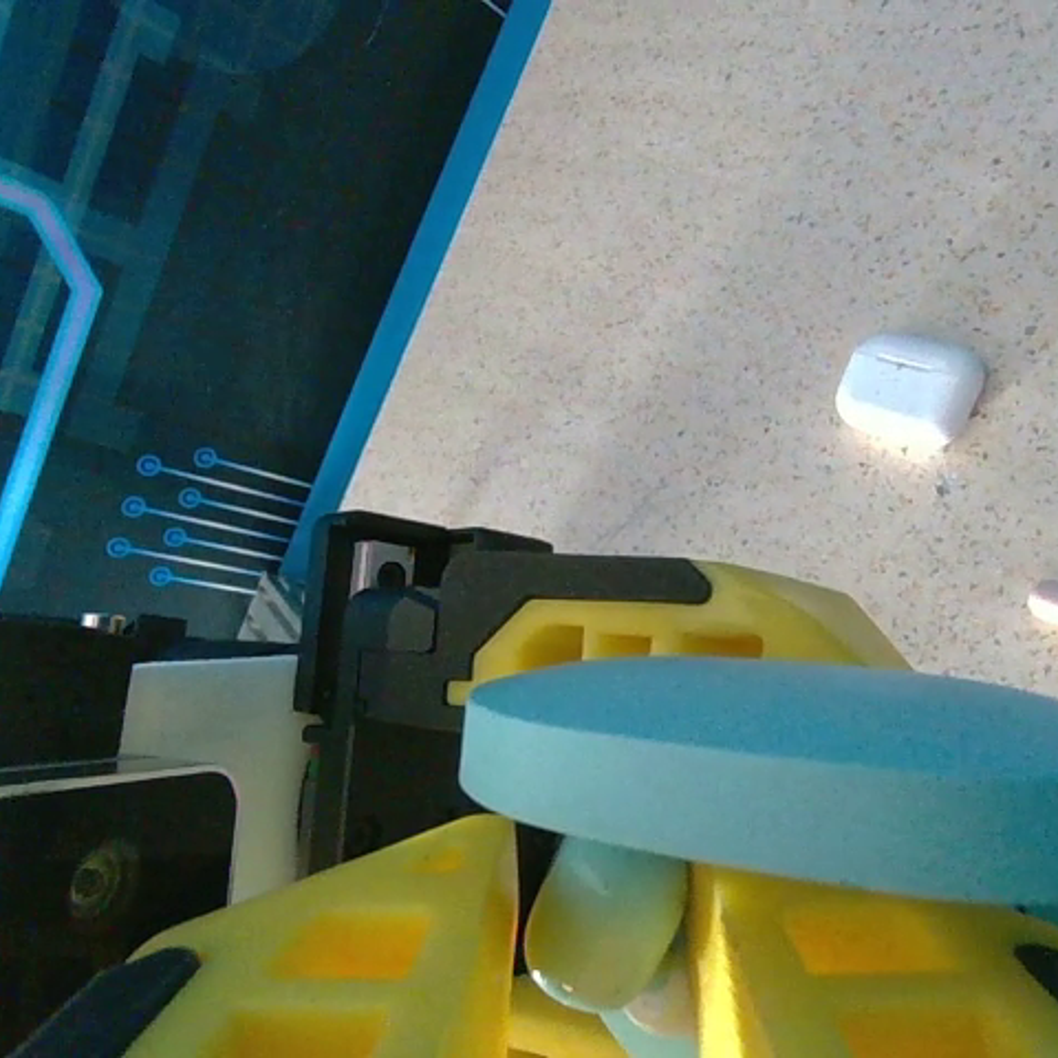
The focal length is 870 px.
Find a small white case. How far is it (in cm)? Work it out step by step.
Location: (909, 386)
Opposite edges: (844, 374), (972, 406)
Apparent size = √((972 - 844)² + (406 - 374)²) = 132 px
Physical size ≈ 5.6 cm
Distance = focal length · physical size / apparent size = 870 · 5.6 / 132 = 36.9 cm
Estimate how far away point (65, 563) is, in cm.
67.5
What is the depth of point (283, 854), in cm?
13.8
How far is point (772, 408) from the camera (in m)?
0.43
